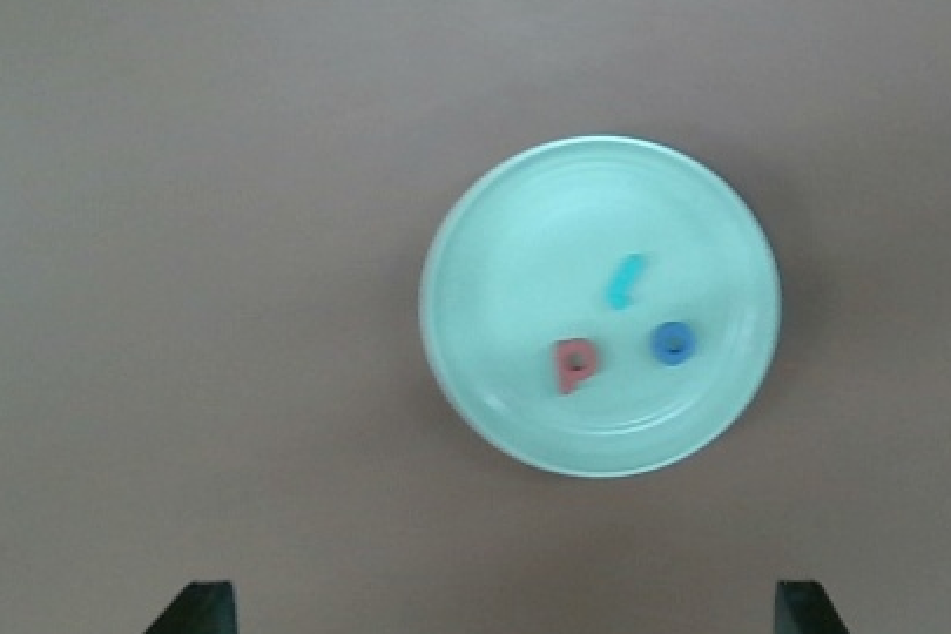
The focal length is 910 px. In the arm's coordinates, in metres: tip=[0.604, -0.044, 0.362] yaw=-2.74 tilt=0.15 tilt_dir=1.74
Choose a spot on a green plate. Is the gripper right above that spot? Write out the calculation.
Green plate: pixel (597, 240)
Where the gripper would land: (569, 218)
Offset right in the picture: about 0.015 m
Offset up in the picture: about -0.013 m
Picture right, in the arm's axes = (cos(yaw), sin(yaw)) = (cos(-2.74), sin(-2.74)) = (-0.920, -0.391)
Picture up, in the arm's axes = (-sin(yaw), cos(yaw)) = (0.391, -0.920)
Move = offset right * picture right + offset up * picture up = 0.015 * (-0.920, -0.391) + (-0.013) * (0.391, -0.920) = (-0.019, 0.006) m
Goal = tip + move = (0.604, -0.044) + (-0.019, 0.006) = (0.585, -0.038) m
Length of the move = sqrt((-0.019)^2 + 0.006^2) = 0.01992 m
Lined up (within 0.02 m)? 0.01992 < 0.02, so yes
